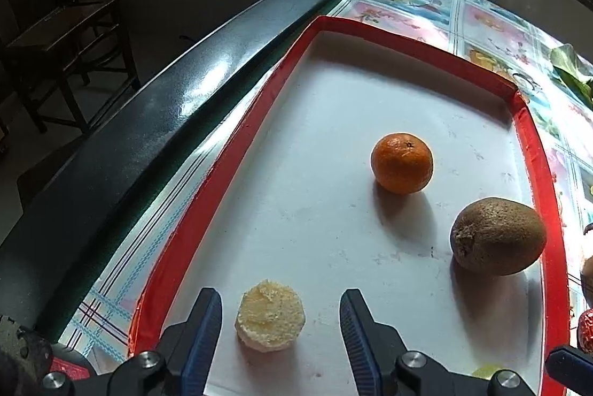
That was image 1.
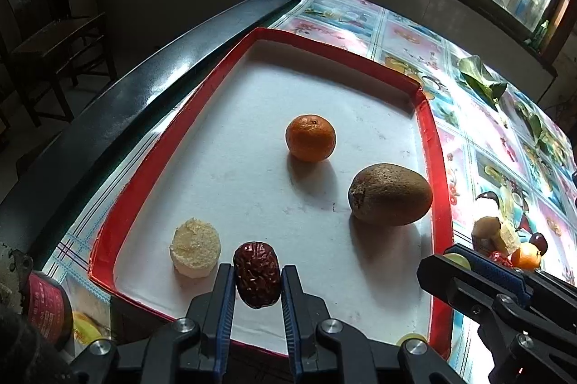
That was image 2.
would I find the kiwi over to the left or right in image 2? Right.
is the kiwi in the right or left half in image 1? Right.
